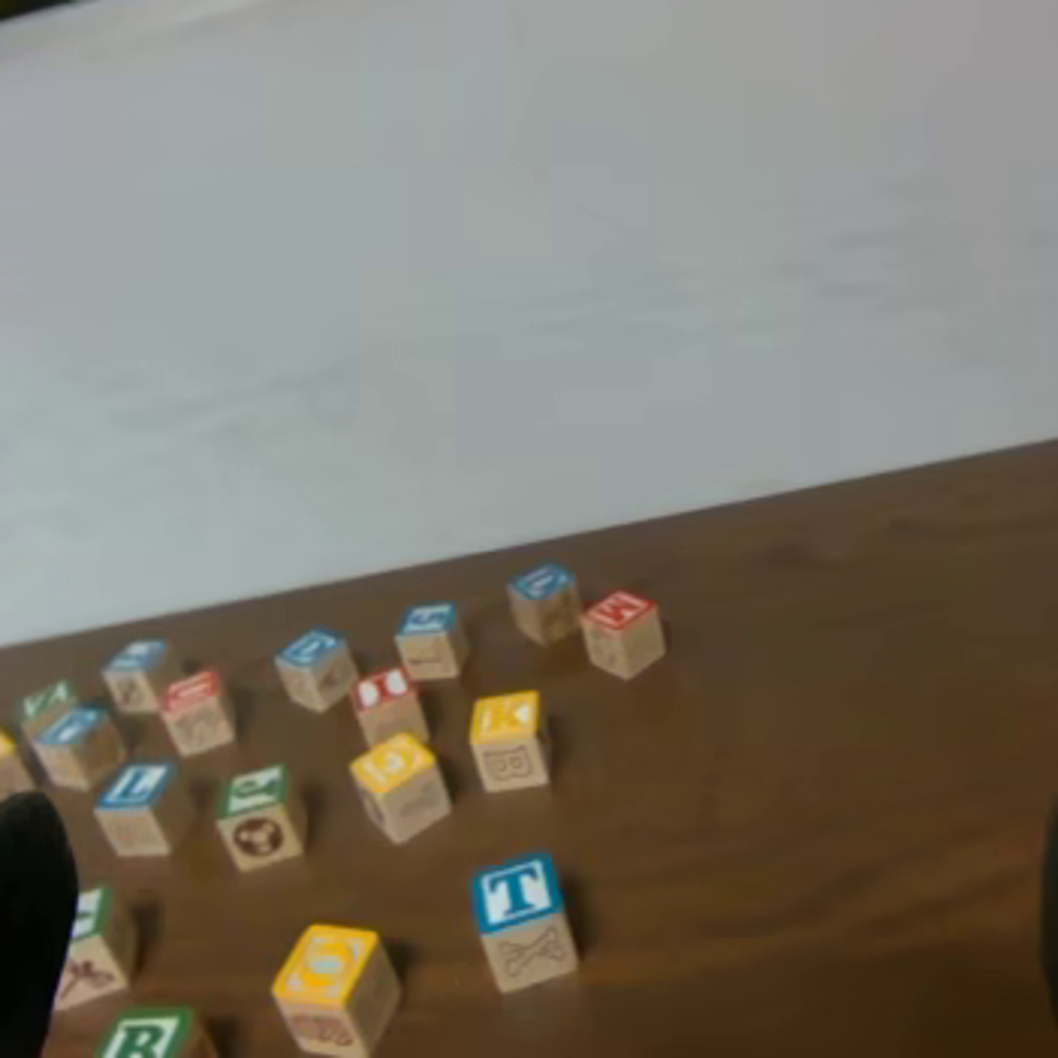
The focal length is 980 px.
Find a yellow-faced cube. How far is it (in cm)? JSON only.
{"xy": [393, 773], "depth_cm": 42.2}
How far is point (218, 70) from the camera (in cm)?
53.6
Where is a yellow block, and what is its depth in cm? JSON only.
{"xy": [333, 950], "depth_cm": 34.2}
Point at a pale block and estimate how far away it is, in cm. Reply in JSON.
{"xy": [622, 625], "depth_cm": 48.8}
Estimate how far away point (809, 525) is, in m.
0.594
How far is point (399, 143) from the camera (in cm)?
55.0
